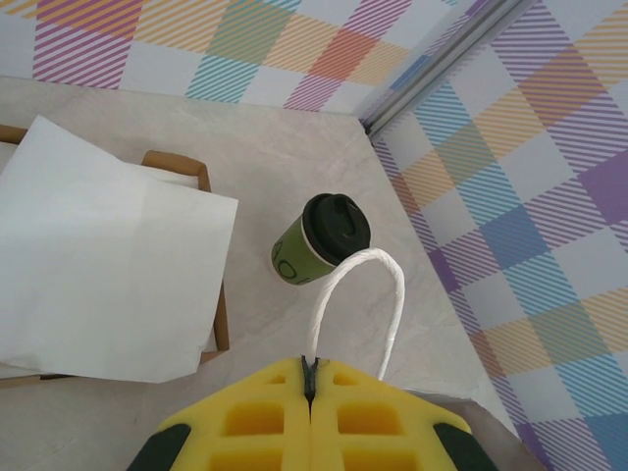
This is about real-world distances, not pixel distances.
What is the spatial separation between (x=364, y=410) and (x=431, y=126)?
762 millimetres

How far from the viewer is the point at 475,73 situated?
679mm

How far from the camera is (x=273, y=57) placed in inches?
21.11

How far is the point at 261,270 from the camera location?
480 millimetres

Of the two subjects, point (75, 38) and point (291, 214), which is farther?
point (291, 214)

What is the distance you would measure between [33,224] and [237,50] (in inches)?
12.93

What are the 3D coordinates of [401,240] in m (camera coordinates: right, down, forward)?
(0.165, 0.007, 0.681)

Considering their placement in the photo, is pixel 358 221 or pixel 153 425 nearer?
pixel 153 425

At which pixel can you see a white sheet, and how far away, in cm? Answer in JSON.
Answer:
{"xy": [97, 265], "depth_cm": 33.0}

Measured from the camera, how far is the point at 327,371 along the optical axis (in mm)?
83

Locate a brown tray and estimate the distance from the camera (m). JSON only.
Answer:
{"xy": [218, 315], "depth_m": 0.366}

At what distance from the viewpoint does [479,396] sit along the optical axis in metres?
0.614

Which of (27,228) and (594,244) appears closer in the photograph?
(27,228)

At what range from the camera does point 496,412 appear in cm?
62.2

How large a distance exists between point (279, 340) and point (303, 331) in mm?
39

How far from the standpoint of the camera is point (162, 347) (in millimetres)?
312

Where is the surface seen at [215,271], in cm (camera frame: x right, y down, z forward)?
(-8.9, 3.3, 37.0)

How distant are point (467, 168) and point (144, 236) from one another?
583 mm

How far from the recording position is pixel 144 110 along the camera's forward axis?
1.593ft
